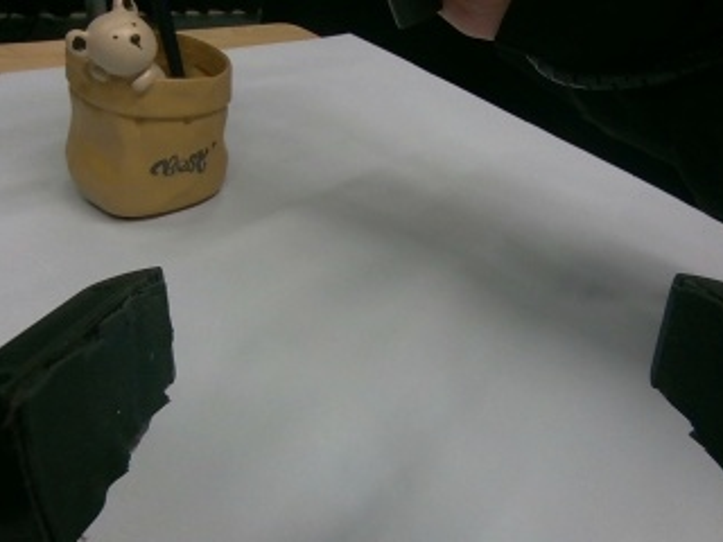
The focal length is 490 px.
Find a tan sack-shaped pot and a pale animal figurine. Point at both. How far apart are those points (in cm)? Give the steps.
Tan sack-shaped pot: pixel (145, 138), depth ~ 23.3 cm
Pale animal figurine: pixel (118, 46), depth ~ 19.9 cm
Offset across the image ~ 2.9 cm
Depth offset = 23.3 - 19.9 = 3.4 cm
Distance = sqrt(offset across the image**2 + depth offset**2) = sqrt(2.9**2 + 3.4**2) = 4.5 cm
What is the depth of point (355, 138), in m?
0.401
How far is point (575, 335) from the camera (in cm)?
28.3
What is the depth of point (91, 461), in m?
0.065
